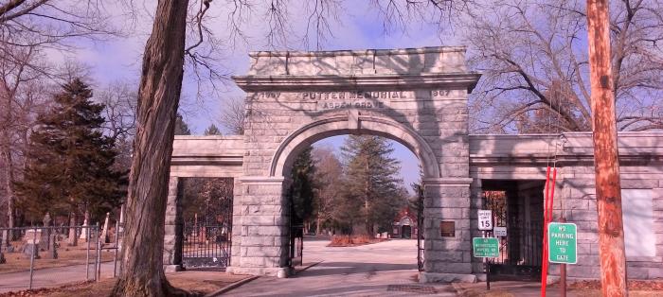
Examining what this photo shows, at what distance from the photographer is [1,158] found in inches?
1075

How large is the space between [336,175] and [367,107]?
5441cm

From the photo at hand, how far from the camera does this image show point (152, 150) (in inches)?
434

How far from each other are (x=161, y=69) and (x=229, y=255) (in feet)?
34.1

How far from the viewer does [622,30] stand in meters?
24.2

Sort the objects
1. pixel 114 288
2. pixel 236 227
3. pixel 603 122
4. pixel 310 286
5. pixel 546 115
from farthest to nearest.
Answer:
pixel 546 115 → pixel 236 227 → pixel 310 286 → pixel 114 288 → pixel 603 122

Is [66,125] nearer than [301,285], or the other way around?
[301,285]

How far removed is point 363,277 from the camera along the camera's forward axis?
18.0 m

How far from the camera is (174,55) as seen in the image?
11438 millimetres

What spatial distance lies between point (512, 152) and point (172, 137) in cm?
1012

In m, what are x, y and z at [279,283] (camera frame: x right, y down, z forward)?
(-1.44, 3.77, 15.64)

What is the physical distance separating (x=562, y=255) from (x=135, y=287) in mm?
7541

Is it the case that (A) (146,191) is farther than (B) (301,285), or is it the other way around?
(B) (301,285)

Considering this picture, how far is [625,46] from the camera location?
23.9 metres

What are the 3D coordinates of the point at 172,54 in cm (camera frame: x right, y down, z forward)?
(-323, -192, 1140)

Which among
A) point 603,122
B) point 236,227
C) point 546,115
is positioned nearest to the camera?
point 603,122

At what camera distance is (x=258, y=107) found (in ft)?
58.7

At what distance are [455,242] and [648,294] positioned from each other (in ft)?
16.8

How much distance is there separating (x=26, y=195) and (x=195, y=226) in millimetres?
16204

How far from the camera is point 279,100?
17.9 m

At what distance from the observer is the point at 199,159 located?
18562 mm

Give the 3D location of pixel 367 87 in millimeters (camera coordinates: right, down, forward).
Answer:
(1136, -1903, 17438)

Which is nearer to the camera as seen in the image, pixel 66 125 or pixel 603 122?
pixel 603 122
